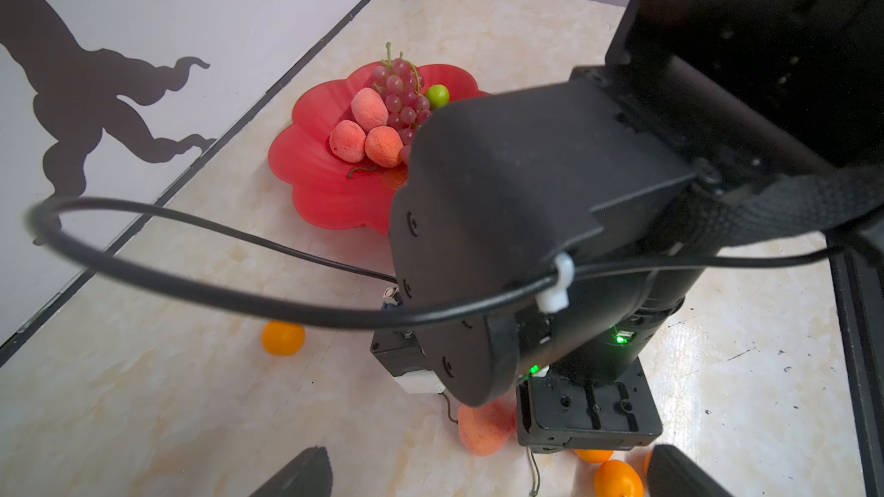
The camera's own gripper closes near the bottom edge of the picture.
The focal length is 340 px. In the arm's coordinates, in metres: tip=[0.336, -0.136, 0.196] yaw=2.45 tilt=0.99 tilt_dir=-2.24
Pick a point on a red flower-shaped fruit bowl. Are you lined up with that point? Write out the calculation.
Red flower-shaped fruit bowl: at (339, 203)
Going straight down, the gripper lands at: (492, 476)
Error right in the image ≈ -0.160 m
Error up in the image ≈ 0.242 m
Image right, in the arm's axes = (cos(yaw), sin(yaw)) = (cos(2.45), sin(2.45)) = (-0.770, 0.638)
Image up, in the arm's axes = (-sin(yaw), cos(yaw)) = (-0.638, -0.770)
Move = error right · image right + error up · image up = -0.160 · (-0.770, 0.638) + 0.242 · (-0.638, -0.770) = (-0.031, -0.288) m
Goal = tip + move = (0.336, -0.136) + (-0.031, -0.288) = (0.305, -0.424) m
Distance to move = √((-0.031)² + (-0.288)²) = 0.290 m
Lined up (within 0.02 m)? 0.290 ≥ 0.02, so no
